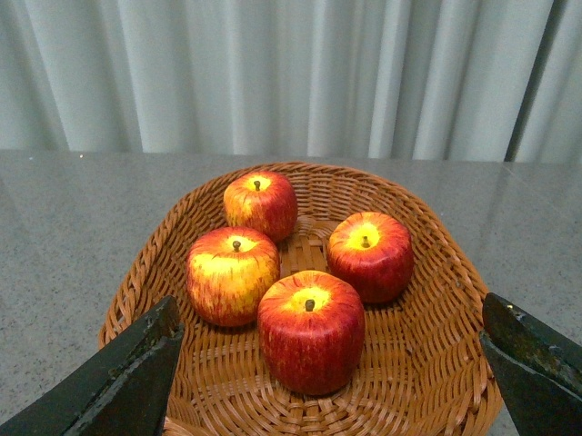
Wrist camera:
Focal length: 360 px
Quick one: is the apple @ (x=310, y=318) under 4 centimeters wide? no
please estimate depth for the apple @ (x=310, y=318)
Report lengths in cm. 20.3 centimeters
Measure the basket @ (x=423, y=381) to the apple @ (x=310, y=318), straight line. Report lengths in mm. 90 millimeters
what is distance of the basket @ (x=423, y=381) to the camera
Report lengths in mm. 228 millimeters
